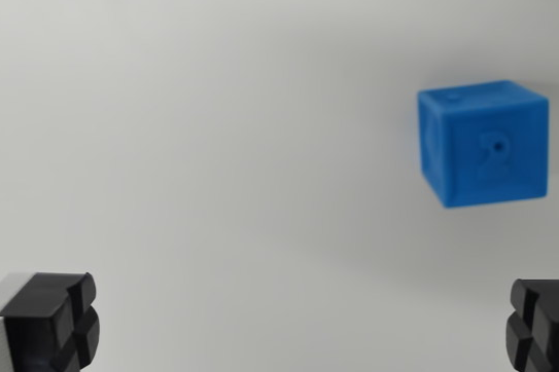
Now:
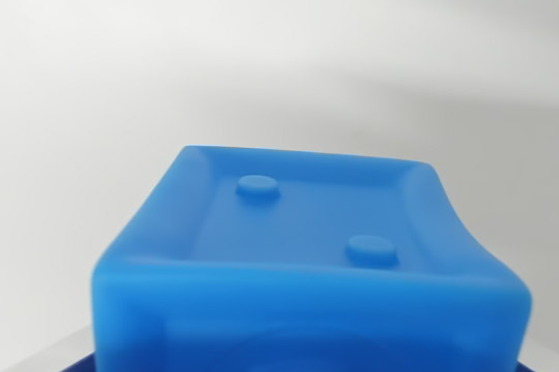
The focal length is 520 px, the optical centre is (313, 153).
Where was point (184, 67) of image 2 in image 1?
[229, 31]
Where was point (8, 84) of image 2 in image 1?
[112, 46]
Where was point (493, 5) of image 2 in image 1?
out of view
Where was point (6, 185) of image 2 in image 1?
[110, 116]
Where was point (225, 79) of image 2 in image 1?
[257, 38]
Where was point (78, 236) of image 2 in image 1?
[158, 151]
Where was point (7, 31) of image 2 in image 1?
[112, 10]
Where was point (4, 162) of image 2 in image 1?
[109, 100]
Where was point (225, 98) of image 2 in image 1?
[257, 51]
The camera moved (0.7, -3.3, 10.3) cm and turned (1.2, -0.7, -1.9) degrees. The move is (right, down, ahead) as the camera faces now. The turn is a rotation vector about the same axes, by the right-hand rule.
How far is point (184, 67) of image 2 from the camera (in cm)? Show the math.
Match in image 1: (229, 31)
Lens distortion: small
Corrected for the turn = (229, 31) rotated by (-1.2, 0.7, 1.9) degrees = (240, 40)
Shift in x = 240 - 184 = 56 px
Pixels from centre = 240 - 313 = -73 px
Depth = (focal length × move right - pixels from centre × move ahead) / shift = (520 × 0.7 - (-73) × 10.3) / 56 = (364 - (-751.9)) / 56 = 1115.9 / 56 = 19.9 cm
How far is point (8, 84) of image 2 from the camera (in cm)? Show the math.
Match in image 1: (112, 46)
Lens distortion: small
Corrected for the turn = (112, 46) rotated by (-1.2, 0.7, 1.9) degrees = (124, 51)
Shift in x = 124 - 8 = 116 px
Pixels from centre = 124 - 313 = -189 px
Depth = (focal length × move right - pixels from centre × move ahead) / shift = (520 × 0.7 - (-189) × 10.3) / 116 = (364 - (-1946.7)) / 116 = 2310.7 / 116 = 19.9 cm
